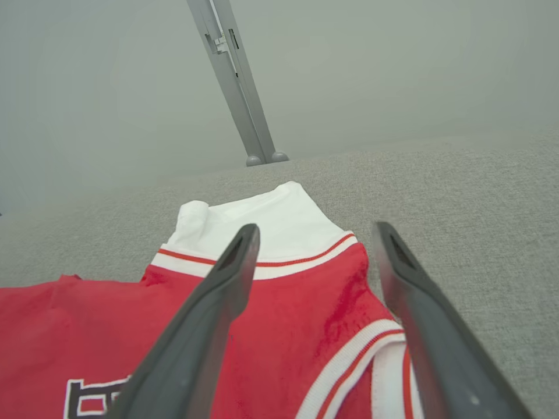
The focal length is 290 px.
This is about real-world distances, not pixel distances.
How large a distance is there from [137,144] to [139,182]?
0.121 meters

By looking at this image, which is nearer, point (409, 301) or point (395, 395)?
point (409, 301)

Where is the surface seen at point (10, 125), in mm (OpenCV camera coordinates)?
(-713, -222, 789)

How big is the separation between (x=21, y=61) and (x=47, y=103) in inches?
3.91

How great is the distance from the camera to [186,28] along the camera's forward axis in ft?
1.822

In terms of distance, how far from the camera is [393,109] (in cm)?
57.0

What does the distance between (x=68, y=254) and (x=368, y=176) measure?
0.322 m

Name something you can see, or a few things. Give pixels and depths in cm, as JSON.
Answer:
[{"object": "grey metal post", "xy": [235, 87], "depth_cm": 61.1}]

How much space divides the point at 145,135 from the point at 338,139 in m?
0.469

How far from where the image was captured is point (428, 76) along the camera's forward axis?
521 mm

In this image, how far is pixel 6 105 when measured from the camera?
2.455ft

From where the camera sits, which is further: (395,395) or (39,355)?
(39,355)

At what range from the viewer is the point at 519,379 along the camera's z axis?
0.394 feet

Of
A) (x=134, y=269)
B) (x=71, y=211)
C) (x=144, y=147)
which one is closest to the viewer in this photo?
(x=134, y=269)

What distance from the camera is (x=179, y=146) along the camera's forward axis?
0.732 m

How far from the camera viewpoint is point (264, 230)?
248 mm

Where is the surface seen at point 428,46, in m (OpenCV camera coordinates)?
(0.270, -0.297, 0.490)

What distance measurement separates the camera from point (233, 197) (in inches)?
12.46
